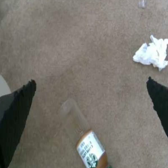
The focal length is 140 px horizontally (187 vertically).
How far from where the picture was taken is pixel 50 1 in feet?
1.725

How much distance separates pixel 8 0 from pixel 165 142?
663 mm

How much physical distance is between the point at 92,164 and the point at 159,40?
312 millimetres

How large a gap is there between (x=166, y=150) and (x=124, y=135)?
0.327ft

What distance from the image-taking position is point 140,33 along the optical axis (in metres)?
0.437

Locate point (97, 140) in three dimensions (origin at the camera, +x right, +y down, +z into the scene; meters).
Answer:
(0.032, 0.098, 0.313)

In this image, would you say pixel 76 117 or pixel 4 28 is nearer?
pixel 76 117

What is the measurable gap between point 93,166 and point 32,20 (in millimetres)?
431

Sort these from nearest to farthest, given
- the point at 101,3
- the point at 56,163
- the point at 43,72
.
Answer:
the point at 56,163
the point at 43,72
the point at 101,3

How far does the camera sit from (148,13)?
1.506 ft

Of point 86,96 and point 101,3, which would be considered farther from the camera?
point 101,3

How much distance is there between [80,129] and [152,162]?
0.181 meters

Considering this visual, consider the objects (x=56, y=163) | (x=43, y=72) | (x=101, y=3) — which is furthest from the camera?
(x=101, y=3)

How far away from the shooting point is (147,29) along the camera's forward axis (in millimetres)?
439

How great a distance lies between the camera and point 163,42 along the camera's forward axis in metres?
0.386

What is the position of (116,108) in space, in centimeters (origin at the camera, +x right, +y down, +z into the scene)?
(8.7, 5.0, 37.2)

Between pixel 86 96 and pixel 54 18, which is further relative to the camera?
pixel 54 18

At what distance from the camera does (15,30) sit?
1.628ft

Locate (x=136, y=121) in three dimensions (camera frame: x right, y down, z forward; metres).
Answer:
(0.137, 0.074, 0.356)

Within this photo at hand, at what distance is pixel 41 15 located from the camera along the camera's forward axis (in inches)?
19.95

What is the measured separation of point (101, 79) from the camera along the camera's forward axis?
1.317 feet

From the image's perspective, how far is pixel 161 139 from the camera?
338 mm

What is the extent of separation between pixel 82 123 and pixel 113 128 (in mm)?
79
